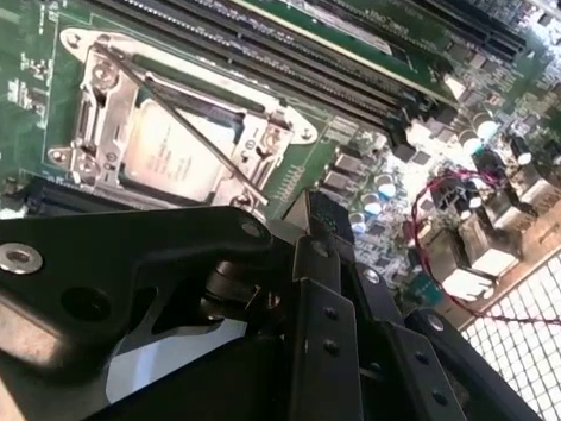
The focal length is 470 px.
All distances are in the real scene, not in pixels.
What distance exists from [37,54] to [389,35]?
0.13 m

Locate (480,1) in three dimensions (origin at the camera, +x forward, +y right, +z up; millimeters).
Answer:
(166, 71, 73)

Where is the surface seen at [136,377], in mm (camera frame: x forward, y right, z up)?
(221, -69, -80)

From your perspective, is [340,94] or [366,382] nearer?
[366,382]

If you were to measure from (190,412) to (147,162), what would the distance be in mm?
153

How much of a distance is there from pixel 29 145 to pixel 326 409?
192 millimetres

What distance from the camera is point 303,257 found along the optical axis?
112mm

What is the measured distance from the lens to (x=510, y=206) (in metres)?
0.21

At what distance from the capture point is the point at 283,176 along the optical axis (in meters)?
0.22

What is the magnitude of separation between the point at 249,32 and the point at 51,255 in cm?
12.1

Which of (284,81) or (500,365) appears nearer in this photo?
(284,81)

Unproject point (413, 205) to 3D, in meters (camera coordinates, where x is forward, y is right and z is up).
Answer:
(0.229, 0.065, 0.002)

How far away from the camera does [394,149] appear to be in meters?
0.19

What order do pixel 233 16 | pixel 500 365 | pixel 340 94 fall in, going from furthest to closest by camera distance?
pixel 500 365
pixel 340 94
pixel 233 16

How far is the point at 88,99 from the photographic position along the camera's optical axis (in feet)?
0.62

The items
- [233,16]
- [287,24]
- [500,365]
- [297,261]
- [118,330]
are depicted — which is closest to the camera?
[118,330]

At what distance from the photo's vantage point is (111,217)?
91 millimetres

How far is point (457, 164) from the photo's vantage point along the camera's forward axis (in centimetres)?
21.2

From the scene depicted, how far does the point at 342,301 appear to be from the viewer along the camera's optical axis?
0.10m

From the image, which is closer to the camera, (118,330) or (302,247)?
(118,330)

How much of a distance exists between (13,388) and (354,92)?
157 millimetres

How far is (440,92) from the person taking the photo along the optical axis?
159 mm

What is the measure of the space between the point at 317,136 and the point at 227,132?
0.04m
